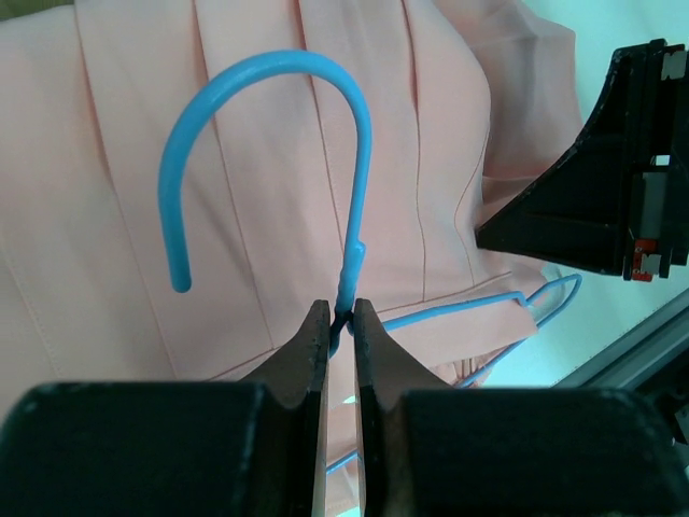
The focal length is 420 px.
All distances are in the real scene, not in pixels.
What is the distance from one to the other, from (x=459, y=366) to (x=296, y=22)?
228mm

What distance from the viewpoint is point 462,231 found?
0.865 ft

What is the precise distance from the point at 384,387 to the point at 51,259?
0.187 meters

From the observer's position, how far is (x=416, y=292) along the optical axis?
24.7 centimetres

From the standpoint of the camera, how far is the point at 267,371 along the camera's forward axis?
8.6cm

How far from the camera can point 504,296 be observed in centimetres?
27.7

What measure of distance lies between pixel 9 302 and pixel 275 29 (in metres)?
0.188

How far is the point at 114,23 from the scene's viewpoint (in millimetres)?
205

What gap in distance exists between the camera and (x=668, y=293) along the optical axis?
343 millimetres

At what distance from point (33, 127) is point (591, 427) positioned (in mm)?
235

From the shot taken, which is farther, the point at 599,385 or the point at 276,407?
the point at 599,385

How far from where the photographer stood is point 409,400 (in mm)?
36

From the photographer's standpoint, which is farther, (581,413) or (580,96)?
(580,96)

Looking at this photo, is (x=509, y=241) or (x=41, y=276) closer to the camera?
(x=41, y=276)

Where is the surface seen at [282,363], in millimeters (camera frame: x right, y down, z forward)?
(-14, 22, 89)

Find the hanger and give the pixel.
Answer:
[364, 162]

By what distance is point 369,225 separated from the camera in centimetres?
23.5

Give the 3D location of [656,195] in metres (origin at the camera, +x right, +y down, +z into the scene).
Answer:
(0.132, -0.027, 0.176)
